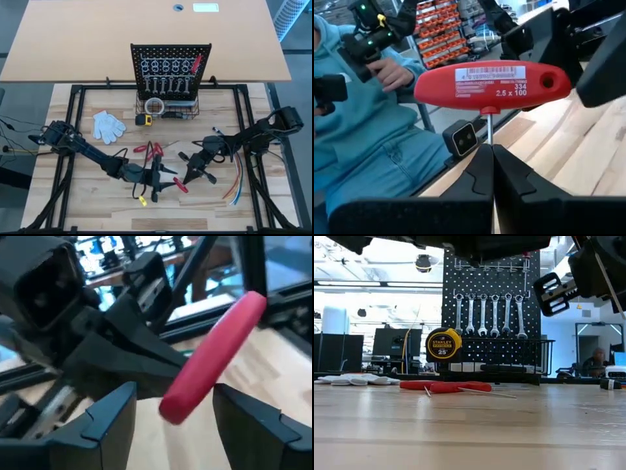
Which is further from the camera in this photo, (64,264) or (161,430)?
(161,430)

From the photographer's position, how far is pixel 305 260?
267.3 cm

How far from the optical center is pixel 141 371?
147 mm

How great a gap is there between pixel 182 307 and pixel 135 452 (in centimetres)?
42.0

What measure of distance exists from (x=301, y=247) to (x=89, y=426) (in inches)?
150.51

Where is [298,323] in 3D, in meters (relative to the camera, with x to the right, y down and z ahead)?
(0.289, -0.060, 0.498)

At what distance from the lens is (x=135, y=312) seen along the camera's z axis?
0.179 m

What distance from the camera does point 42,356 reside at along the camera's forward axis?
17.3 centimetres

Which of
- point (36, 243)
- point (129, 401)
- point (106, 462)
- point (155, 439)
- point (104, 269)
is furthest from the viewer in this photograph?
point (104, 269)

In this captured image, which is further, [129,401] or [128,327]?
[128,327]

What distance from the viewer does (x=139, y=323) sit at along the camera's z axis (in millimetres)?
172

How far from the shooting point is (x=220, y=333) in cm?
10.0

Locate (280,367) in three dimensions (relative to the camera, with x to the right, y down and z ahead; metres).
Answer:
(0.182, 0.021, 0.358)

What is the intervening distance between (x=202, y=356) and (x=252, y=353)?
0.340 meters

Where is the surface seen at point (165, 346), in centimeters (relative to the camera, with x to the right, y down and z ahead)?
(0.6, -0.4, 15.7)

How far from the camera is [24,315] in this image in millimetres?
148

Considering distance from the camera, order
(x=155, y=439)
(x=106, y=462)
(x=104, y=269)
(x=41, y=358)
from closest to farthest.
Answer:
1. (x=106, y=462)
2. (x=41, y=358)
3. (x=155, y=439)
4. (x=104, y=269)

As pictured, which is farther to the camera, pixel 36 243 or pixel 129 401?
pixel 36 243

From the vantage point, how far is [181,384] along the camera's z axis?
0.312 feet

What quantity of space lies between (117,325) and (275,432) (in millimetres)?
124

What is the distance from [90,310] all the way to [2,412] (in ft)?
0.284

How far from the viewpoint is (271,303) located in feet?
1.574

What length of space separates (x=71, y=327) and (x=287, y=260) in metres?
3.312
